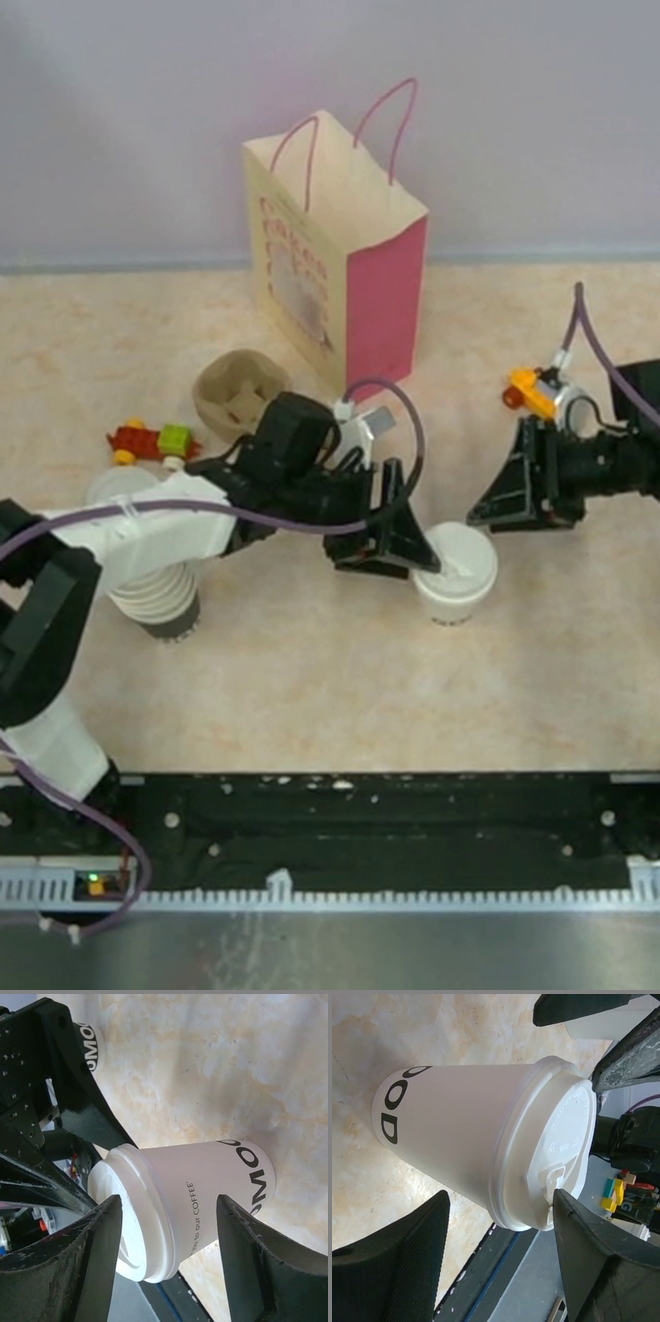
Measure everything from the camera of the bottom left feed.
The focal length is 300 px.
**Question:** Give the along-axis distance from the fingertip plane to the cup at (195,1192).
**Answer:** 1.5cm

